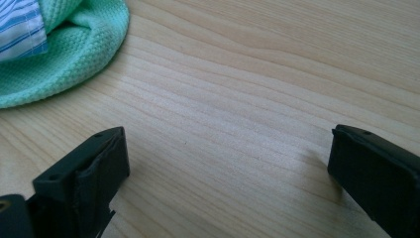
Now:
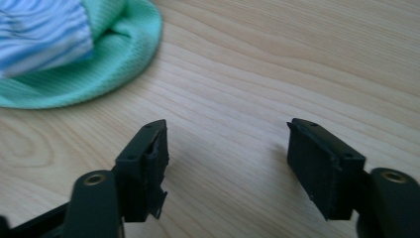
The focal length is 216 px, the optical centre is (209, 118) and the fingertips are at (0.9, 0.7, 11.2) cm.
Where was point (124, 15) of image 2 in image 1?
[86, 5]
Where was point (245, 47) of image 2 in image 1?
[218, 39]
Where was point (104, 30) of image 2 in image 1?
[60, 21]
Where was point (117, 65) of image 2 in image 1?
[75, 60]
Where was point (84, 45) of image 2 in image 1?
[36, 37]
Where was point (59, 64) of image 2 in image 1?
[5, 59]
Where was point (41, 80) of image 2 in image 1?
out of view
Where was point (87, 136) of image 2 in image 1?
[41, 139]
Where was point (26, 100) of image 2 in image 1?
out of view
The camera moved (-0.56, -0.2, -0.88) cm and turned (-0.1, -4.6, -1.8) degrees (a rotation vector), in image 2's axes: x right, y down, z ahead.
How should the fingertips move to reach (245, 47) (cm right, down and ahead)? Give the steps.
In image 1: (218, 39)
Lens distortion: small
With the camera's turn undone = (218, 39) rotated by (0.1, 4.6, 1.8) degrees = (238, 39)
Parallax in y = 39 - 47 = -8 px, too small to triangulate
Depth by eye ≈ 14.4 cm
Right of the camera = (x - centre x) * depth / focal length = (245 - 209) * 14.4 / 216 = 2.4 cm
Down from the camera = (y - centre y) * depth / focal length = (47 - 118) * 14.4 / 216 = -4.7 cm
From the fingertips = (right, down, depth) - fingertips = (2.4, -4.7, 14.4) - (0.9, 0.7, 11.2) = (1.5, -5.4, 3.2) cm
Between the fingers? no
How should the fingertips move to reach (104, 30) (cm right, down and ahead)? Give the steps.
In image 1: (60, 21)
Lens distortion: small
With the camera's turn undone = (60, 21) rotated by (0.1, 4.6, 1.8) degrees = (87, 21)
Parallax in x = 87 - 104 = -17 px
Pixels from centre = 87 - 209 = -122 px
Depth = (focal length * move right - pixels from centre * move ahead) / parallax = (216 * (-0.56) - (-122) * (-0.88)) / (-17) = (-120.96 - 107.36) / (-17) = -228.32 / (-17) = 13.4 cm
Right of the camera = (x - centre x) * depth / focal length = (104 - 209) * 13.4 / 216 = -6.5 cm
Down from the camera = (y - centre y) * depth / focal length = (30 - 118) * 13.4 / 216 = -5.5 cm
From the fingertips = (right, down, depth) - fingertips = (-6.5, -5.5, 13.4) - (0.9, 0.7, 11.2) = (-7.4, -6.2, 2.2) cm
Between the fingers? no
